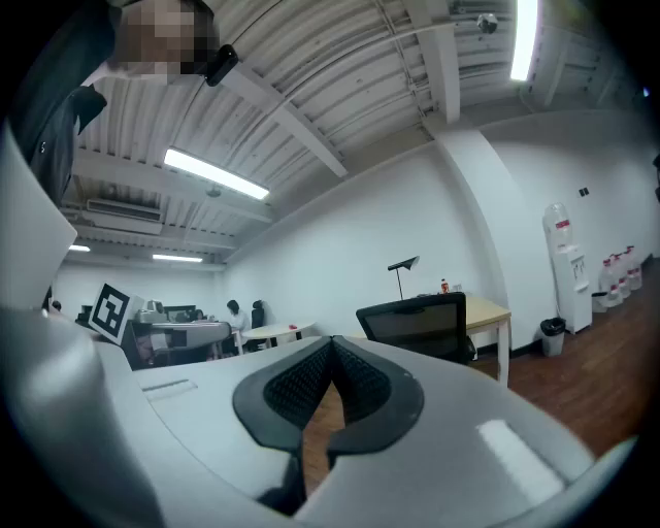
Where along the depth axis is the point at 236,292, counting from the camera?
=> 379 centimeters.
Where along the depth axis is the point at 289,151, counting from the camera?
=> 184 centimeters.
Where along the depth axis is the point at 389,126, counting from the camera?
=> 166 centimeters.
Where along the depth axis is the point at 423,326, counting from the camera?
=> 60 centimeters.
Where along the depth axis is the point at 331,295, counting from the camera?
=> 225 centimeters.
Where along the depth axis is the point at 397,193, counting from the camera?
=> 183 centimeters.
What's the camera's distance to the point at 375,122?
=> 159 centimeters.
